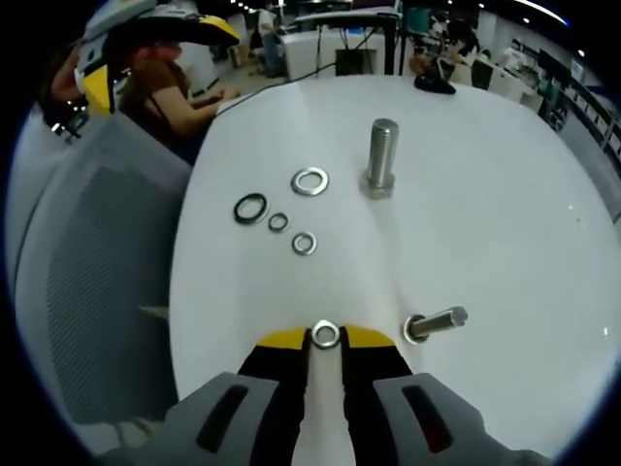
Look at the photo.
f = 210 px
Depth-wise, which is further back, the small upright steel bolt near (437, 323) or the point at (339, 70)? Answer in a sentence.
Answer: Looking at the small upright steel bolt near (437, 323) and the point at (339, 70), the one further back is the point at (339, 70).
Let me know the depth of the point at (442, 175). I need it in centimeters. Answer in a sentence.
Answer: The distance from the camera to the point at (442, 175) is 18.2 centimeters.
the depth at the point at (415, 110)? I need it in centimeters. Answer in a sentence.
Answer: The point at (415, 110) lies at roughly 25.8 centimeters from the camera.
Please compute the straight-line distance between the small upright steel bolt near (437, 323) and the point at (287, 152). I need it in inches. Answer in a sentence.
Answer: A straight line from the small upright steel bolt near (437, 323) to the point at (287, 152) would be 8.5 inches long.
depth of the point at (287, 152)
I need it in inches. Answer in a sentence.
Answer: From the lens, the point at (287, 152) is about 8.6 inches away.
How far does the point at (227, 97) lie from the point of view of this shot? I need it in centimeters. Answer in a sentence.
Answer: Looking through the camera, the point at (227, 97) is about 57.7 centimeters away.
